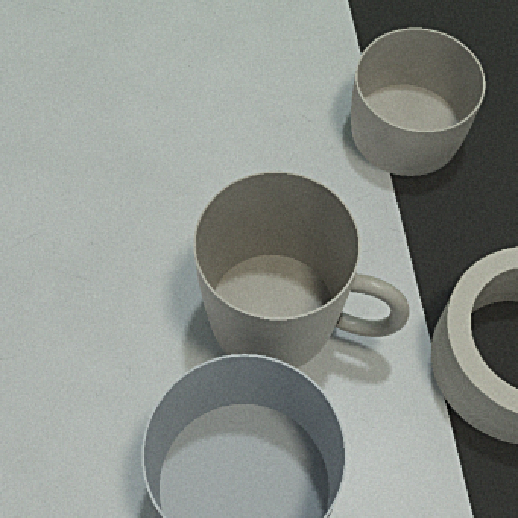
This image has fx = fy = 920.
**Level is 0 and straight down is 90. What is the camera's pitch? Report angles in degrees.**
64°.

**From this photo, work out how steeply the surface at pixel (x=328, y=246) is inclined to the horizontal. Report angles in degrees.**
86°.

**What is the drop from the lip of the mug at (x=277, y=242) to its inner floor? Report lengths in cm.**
8.7 cm.

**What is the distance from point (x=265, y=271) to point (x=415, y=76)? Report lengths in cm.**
17.7 cm.

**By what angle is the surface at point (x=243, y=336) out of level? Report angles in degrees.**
87°.

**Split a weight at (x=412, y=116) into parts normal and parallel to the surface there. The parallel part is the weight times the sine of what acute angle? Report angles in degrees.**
0°.

